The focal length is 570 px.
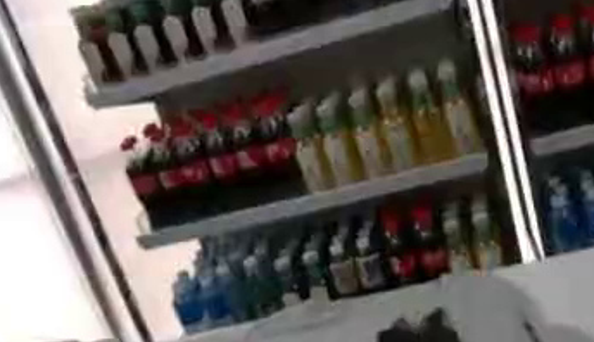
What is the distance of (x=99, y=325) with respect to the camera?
2.455 m

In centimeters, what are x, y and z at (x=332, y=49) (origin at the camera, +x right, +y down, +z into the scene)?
(10.3, -33.0, 160.3)

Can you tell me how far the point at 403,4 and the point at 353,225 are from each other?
0.598 m

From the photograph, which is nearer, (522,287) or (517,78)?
(522,287)

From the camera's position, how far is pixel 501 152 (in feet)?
3.684

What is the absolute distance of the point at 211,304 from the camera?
1.519 m

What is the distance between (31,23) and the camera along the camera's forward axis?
7.072ft

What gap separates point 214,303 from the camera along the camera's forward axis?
1.517 meters

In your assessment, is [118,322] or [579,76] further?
[118,322]

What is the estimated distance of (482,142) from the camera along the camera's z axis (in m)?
1.252

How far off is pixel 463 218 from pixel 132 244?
138.4 cm

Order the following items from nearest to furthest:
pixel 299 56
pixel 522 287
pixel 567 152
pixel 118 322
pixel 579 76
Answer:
pixel 522 287, pixel 579 76, pixel 567 152, pixel 299 56, pixel 118 322

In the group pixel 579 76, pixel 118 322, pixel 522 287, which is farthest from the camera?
pixel 118 322

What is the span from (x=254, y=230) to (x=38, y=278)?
1224 millimetres

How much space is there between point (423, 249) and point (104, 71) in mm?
879

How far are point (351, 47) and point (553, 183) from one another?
65.5 cm

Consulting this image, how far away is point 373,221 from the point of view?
4.915 ft

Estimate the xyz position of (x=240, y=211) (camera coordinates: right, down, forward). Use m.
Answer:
(-0.128, 0.099, 1.411)

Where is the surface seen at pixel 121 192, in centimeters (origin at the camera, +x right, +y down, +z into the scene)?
(-62.3, 8.5, 223.0)

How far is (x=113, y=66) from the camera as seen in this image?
1.503 m

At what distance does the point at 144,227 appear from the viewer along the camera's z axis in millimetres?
1556

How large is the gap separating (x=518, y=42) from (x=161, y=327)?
1771 millimetres

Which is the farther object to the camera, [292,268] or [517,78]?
[292,268]
